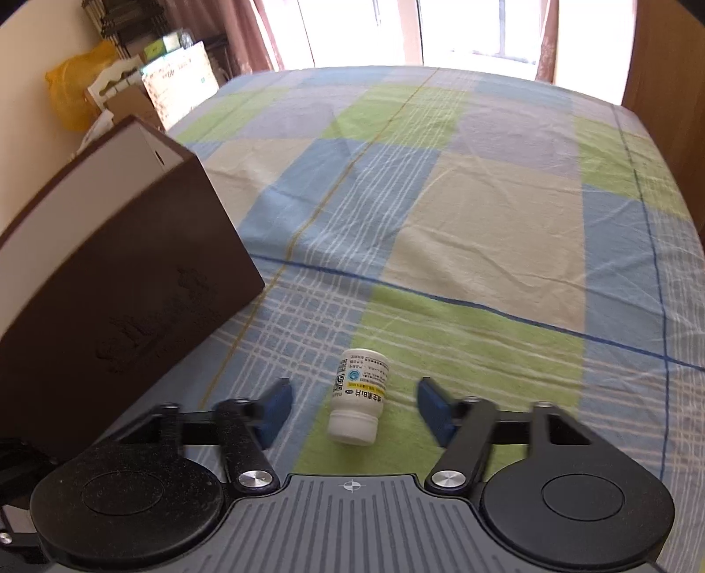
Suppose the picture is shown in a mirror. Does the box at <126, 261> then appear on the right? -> yes
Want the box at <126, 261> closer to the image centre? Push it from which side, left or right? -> left
